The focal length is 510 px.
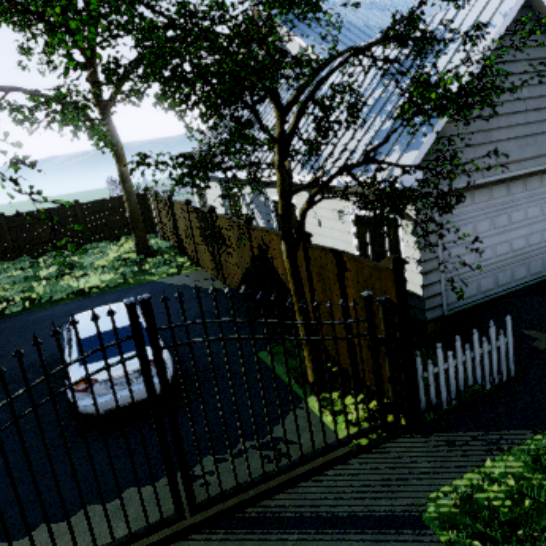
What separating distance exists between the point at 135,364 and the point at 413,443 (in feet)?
15.7

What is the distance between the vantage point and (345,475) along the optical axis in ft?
22.7

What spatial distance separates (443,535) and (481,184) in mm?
6734

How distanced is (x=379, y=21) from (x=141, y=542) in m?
19.6

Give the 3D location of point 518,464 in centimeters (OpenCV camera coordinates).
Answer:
(323, 249, 642)

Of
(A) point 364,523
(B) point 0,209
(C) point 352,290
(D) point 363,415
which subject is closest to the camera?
(A) point 364,523

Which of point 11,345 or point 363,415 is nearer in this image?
point 363,415

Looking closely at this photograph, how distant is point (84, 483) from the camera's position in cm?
779

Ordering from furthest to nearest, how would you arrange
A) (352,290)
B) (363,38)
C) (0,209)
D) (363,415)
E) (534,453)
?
1. (0,209)
2. (363,38)
3. (352,290)
4. (363,415)
5. (534,453)

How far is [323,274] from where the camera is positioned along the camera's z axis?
9.24 metres

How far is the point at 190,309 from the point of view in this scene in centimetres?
1455

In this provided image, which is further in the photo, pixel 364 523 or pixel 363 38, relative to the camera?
pixel 363 38

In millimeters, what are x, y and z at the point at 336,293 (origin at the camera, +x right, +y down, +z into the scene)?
(1174, 344, 8980)

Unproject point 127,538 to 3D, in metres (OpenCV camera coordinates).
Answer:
(-1.66, 3.11, 6.38)

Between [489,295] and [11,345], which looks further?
[11,345]

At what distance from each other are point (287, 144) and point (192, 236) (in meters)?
11.2

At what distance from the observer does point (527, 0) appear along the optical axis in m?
9.23

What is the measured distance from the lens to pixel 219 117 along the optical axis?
7124 mm

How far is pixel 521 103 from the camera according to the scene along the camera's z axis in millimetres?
9668

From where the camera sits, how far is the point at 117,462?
8.11 m

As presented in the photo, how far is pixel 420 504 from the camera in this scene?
20.1 ft

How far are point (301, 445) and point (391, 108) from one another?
23.0 feet

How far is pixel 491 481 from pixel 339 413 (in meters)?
2.64
